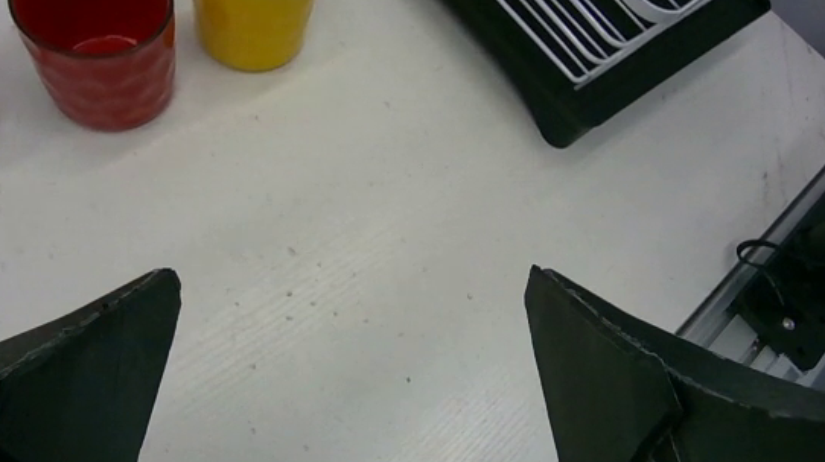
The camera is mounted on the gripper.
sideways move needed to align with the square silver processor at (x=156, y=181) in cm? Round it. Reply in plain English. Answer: I don't see the square silver processor anywhere in the frame.
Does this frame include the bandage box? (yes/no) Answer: no
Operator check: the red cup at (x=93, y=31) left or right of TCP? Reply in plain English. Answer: From the hand's current position, the red cup at (x=93, y=31) is to the left.
